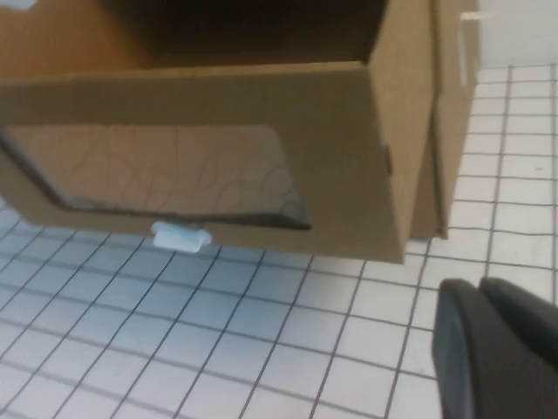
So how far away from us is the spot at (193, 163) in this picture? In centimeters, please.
28.5 cm
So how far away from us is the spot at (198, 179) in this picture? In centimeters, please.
29.4 cm
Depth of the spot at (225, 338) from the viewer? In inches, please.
17.1 in
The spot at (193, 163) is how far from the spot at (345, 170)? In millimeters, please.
87 mm
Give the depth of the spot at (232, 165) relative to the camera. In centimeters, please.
27.4 cm
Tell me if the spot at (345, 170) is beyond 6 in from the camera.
yes
